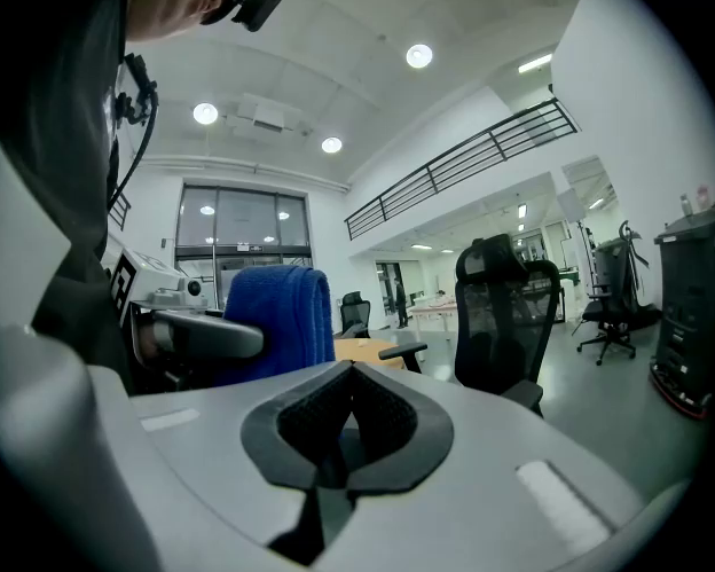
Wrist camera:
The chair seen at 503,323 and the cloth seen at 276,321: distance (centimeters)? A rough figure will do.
~75 cm.

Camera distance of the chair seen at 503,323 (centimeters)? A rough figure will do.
~54 cm.

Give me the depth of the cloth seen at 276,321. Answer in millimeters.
~118 mm.

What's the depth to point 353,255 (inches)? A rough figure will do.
~212 in.

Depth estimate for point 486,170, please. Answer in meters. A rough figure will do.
~2.33 m.

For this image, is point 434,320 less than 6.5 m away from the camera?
Yep.

